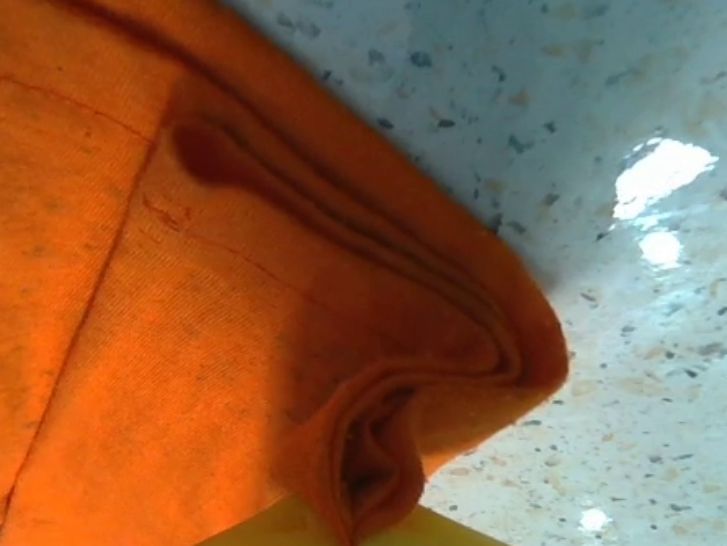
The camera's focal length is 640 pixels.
Operator: How far away from the viewer does the spot at column 572, row 543 sit (cm)? Round it.
Robot: 13
Operator: What is the depth value of the orange t-shirt located at column 373, row 453 (cm)? Round it.
Robot: 9
